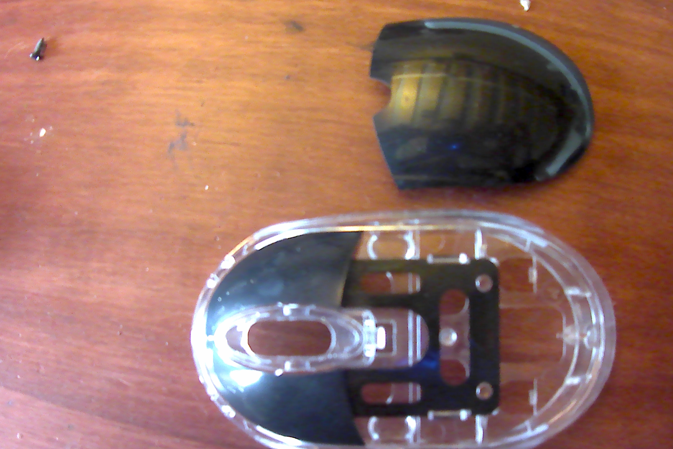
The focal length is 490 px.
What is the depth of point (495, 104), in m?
0.136
